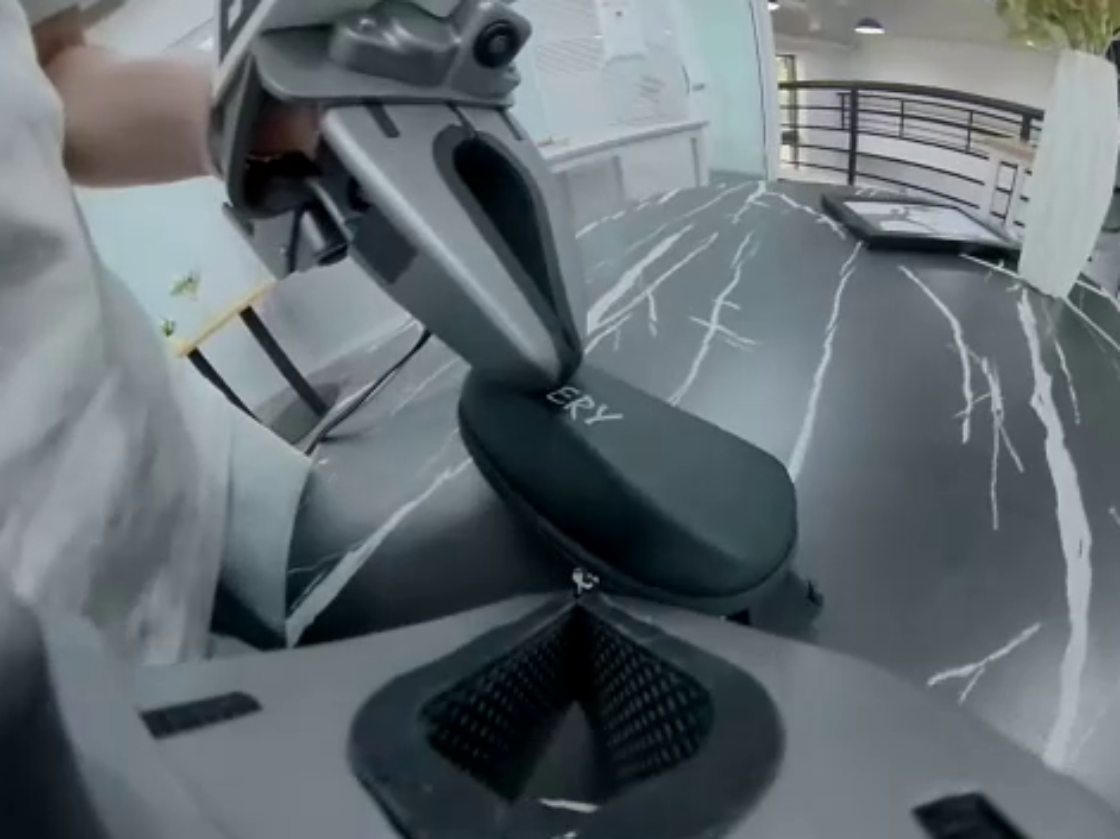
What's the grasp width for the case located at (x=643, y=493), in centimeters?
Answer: 5.7 centimeters
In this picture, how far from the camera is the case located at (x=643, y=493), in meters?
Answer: 0.091 meters
